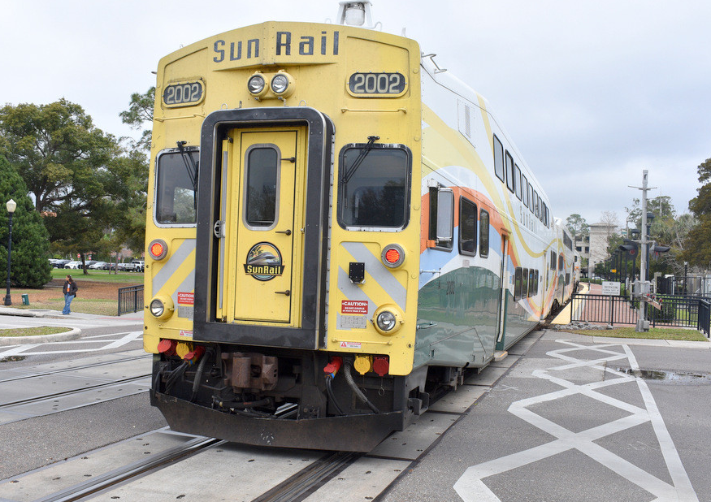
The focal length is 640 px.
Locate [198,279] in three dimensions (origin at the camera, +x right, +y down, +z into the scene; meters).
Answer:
(-1.39, 0.25, 5.60)

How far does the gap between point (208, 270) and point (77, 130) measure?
36.9 m

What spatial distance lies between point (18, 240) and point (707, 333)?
3064cm

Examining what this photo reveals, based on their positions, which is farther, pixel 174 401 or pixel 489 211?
pixel 489 211

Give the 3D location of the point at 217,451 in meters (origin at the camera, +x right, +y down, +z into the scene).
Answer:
(-1.28, 1.86, 5.86)

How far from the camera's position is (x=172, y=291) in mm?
5939

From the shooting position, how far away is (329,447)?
214 inches

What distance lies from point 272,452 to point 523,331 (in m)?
9.28

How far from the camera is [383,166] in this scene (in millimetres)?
5518

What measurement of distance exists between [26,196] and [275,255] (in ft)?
108

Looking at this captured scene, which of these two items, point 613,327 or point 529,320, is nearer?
point 529,320

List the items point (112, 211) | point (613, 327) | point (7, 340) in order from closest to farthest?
1. point (7, 340)
2. point (613, 327)
3. point (112, 211)

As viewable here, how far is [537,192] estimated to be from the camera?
16290 millimetres

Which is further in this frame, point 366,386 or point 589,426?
point 589,426

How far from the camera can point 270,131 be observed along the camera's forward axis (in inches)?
223

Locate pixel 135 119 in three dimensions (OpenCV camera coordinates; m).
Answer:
(-13.32, -7.99, 38.46)

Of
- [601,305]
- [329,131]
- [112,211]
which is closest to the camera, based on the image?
[329,131]

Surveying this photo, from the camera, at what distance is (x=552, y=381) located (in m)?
10.7

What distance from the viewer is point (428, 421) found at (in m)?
7.50

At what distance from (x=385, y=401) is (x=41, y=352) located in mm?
9309

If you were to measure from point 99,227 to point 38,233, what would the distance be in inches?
269

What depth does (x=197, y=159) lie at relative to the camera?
5902 millimetres

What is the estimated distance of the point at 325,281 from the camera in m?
5.46
